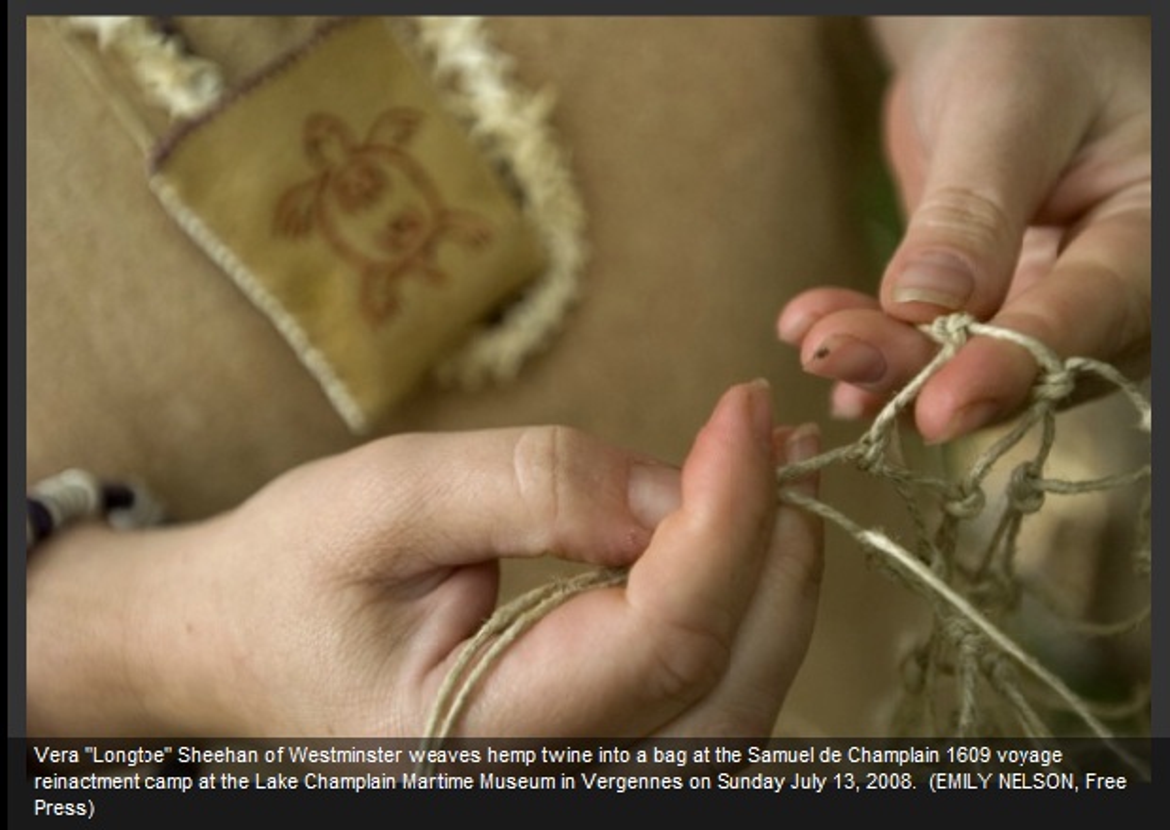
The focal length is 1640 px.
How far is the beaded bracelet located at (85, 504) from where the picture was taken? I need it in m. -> Around 0.363 m.
